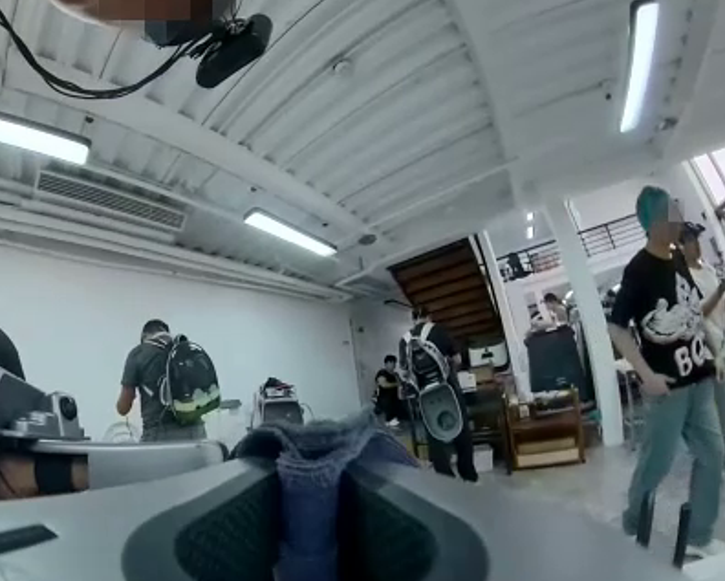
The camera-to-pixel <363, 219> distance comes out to 3.0 m.
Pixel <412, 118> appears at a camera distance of 1.8 m.
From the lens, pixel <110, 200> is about 1.6 m away.
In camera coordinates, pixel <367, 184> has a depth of 2.5 m.
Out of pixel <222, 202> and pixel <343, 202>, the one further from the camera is pixel <343, 202>.
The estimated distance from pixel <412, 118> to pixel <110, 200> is 2.4 m.
